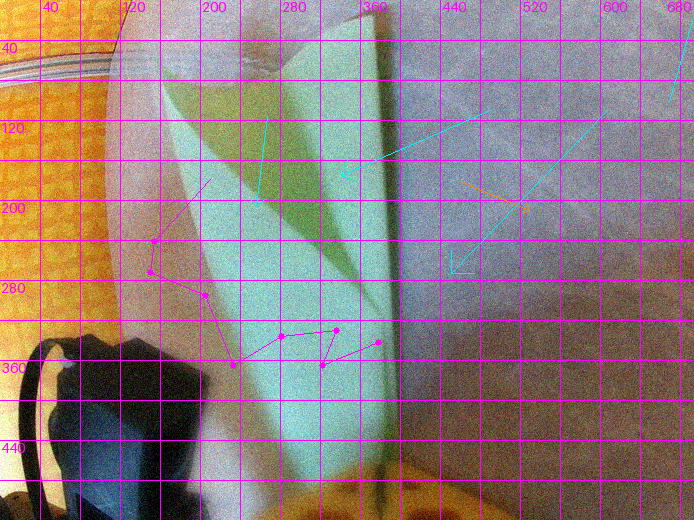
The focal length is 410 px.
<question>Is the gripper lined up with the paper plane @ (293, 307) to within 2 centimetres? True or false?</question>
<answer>False</answer>
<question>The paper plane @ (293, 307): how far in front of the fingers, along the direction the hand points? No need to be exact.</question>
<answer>3 centimetres forward.</answer>
